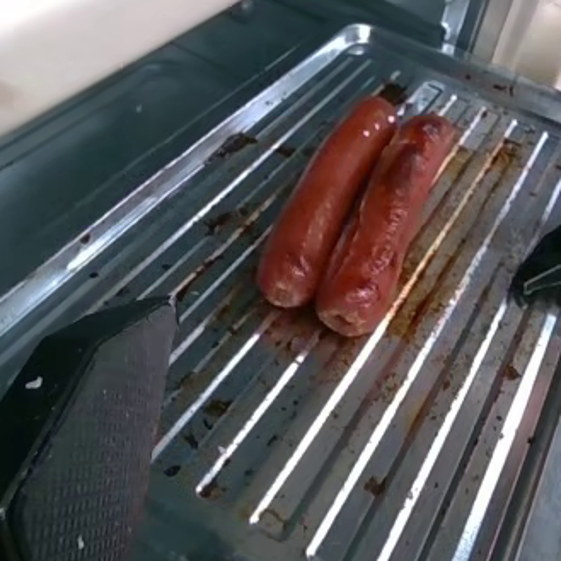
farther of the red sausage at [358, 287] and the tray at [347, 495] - the red sausage
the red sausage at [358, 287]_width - 1.9 cm
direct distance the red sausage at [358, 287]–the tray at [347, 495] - 5.4 cm
